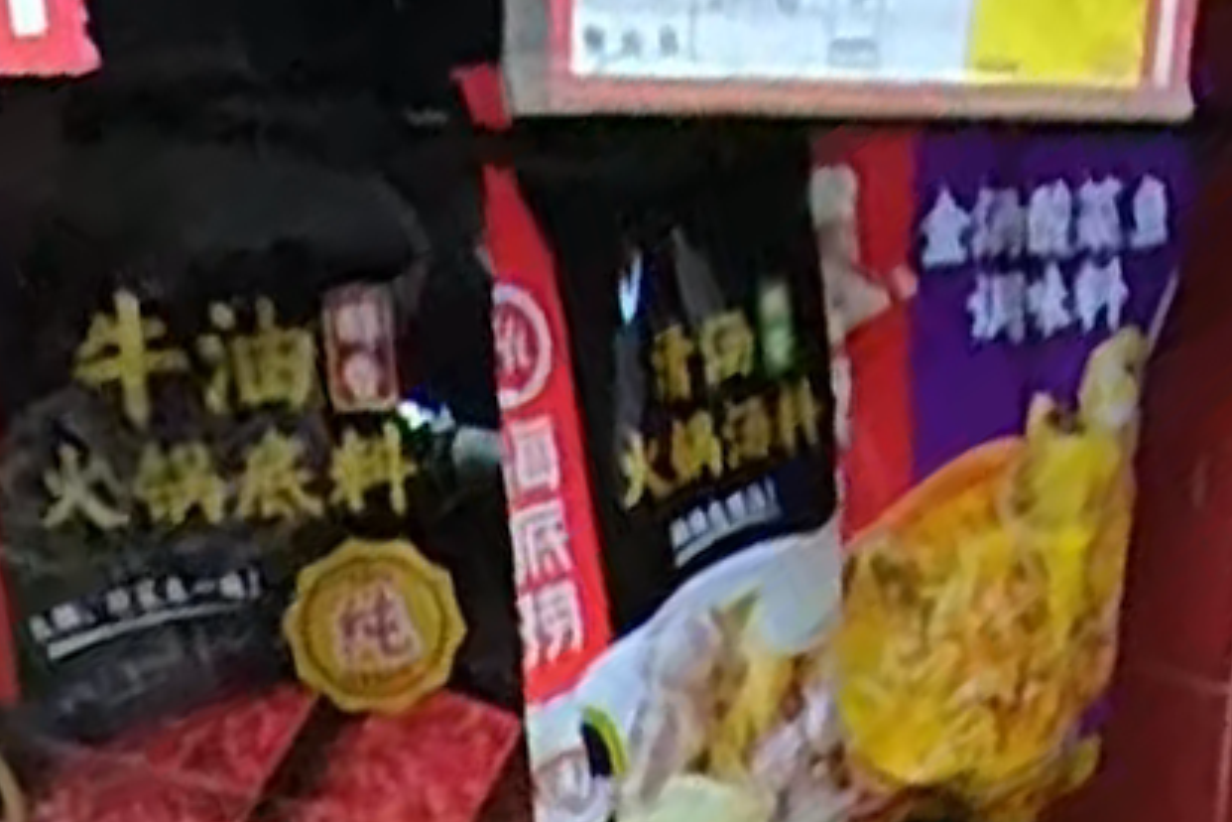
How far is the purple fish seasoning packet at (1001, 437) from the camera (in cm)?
66.5
